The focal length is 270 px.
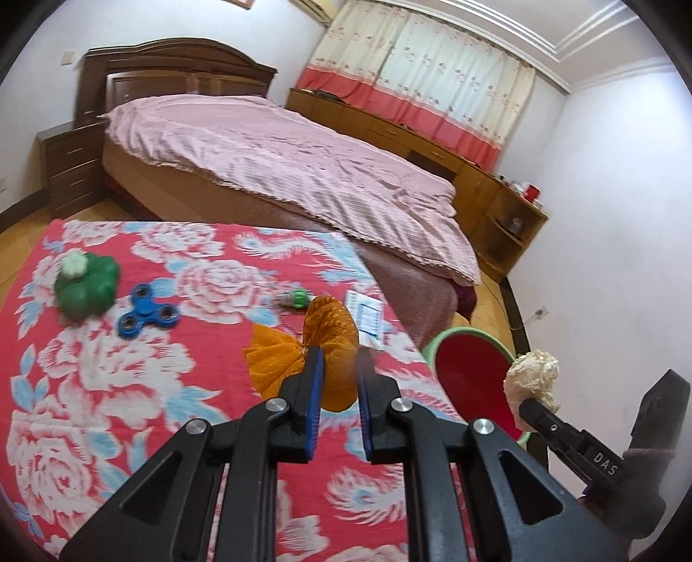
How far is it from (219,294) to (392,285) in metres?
0.534

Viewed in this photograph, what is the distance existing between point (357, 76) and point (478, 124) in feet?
5.105

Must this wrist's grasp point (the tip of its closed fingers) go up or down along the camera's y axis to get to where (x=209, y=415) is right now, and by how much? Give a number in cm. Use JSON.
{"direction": "down", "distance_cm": 7.4}

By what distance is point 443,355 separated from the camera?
452 millimetres

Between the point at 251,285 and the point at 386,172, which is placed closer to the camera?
the point at 251,285

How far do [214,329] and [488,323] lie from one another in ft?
5.791

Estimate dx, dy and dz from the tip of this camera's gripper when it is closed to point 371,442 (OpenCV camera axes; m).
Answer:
(0.008, 0.010, -0.064)

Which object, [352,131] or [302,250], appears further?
[352,131]

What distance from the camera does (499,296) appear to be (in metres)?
2.019

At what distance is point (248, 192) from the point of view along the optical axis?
2.464ft

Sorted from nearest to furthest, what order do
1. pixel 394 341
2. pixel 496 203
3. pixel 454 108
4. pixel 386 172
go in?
pixel 394 341 → pixel 386 172 → pixel 496 203 → pixel 454 108

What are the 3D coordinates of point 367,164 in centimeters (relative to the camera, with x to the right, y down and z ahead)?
(13.6, -66.3, 133.4)

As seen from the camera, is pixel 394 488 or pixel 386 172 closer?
pixel 394 488

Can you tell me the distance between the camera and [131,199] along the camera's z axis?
0.949m

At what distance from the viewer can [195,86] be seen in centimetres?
137.9

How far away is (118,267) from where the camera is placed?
22.6cm

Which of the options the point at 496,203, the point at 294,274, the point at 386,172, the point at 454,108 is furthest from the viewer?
the point at 454,108

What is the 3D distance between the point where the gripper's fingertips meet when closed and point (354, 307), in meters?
0.196

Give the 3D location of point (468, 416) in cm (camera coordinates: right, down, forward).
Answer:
(27.2, 28.3, 48.1)

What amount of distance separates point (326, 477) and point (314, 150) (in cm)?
138.4

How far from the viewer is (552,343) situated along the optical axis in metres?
1.154

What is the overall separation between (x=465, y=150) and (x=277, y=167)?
2.739 metres

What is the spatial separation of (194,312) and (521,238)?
2.607 meters

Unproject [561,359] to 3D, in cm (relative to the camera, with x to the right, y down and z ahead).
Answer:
(116.3, 38.8, 102.2)

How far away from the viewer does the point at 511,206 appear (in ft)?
6.978

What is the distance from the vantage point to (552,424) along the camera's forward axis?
0.420 feet

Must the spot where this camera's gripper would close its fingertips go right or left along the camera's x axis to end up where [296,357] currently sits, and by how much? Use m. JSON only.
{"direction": "left", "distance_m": 0.024}
